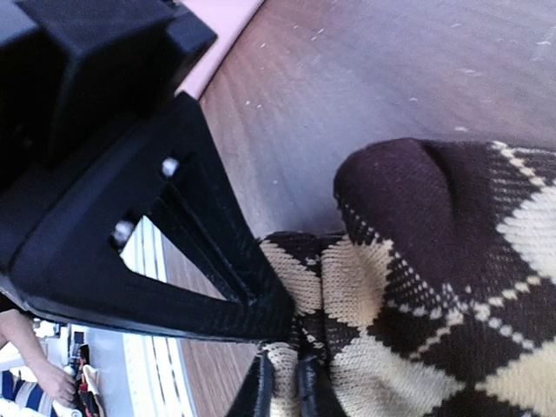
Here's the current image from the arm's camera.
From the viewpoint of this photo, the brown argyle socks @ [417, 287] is 6.4cm away.
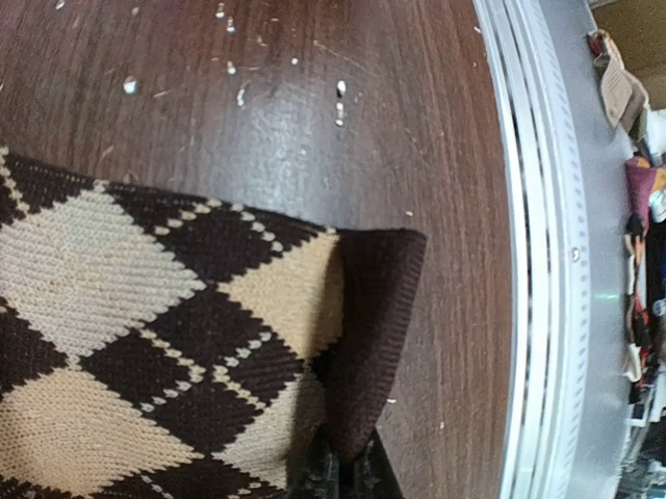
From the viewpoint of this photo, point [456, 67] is 14.5cm away.
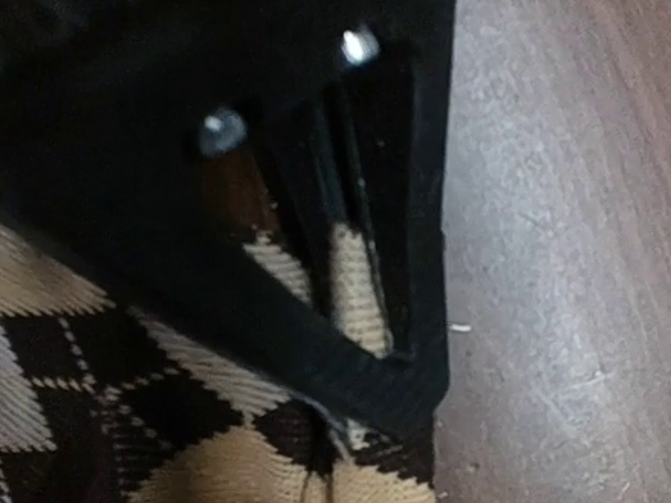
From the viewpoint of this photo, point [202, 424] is 10.0cm away.
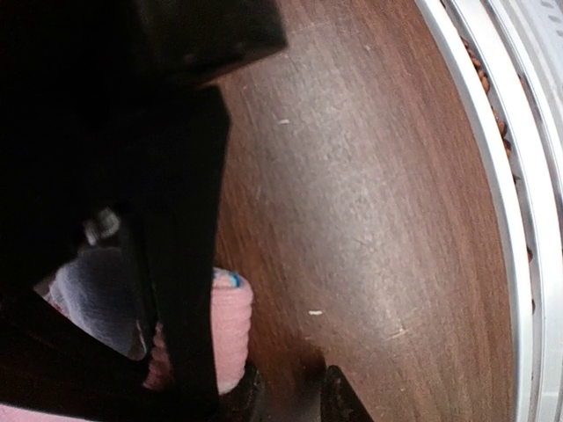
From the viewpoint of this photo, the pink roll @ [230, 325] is 7.4cm away.
